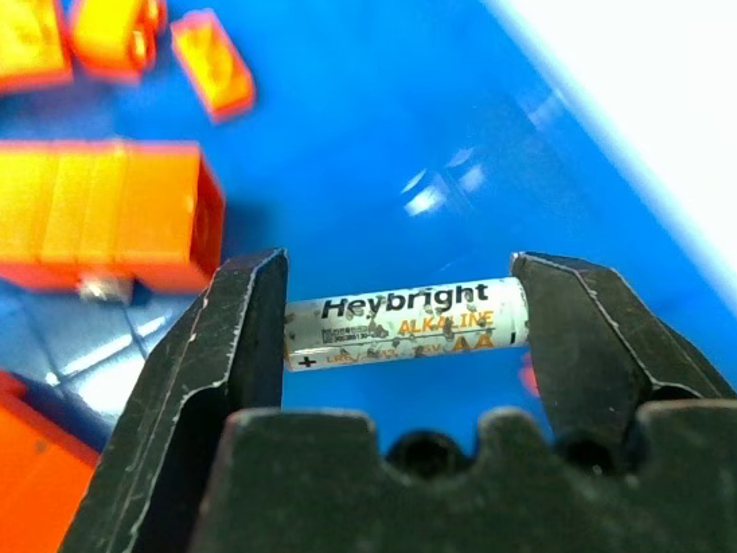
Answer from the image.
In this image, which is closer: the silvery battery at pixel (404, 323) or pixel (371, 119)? the silvery battery at pixel (404, 323)
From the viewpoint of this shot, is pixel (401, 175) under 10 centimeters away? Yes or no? no
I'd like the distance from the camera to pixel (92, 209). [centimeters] around 12.8 centimeters
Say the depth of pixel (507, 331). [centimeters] around 10.2 centimeters
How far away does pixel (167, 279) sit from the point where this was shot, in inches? around 5.5 inches
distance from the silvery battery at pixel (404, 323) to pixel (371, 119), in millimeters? around 97 millimeters
